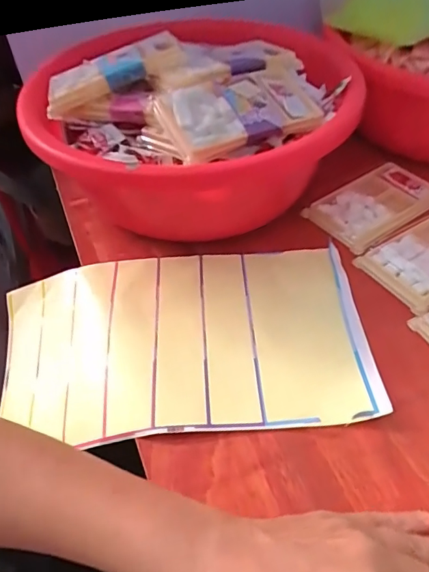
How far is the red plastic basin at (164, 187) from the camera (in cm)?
46.3
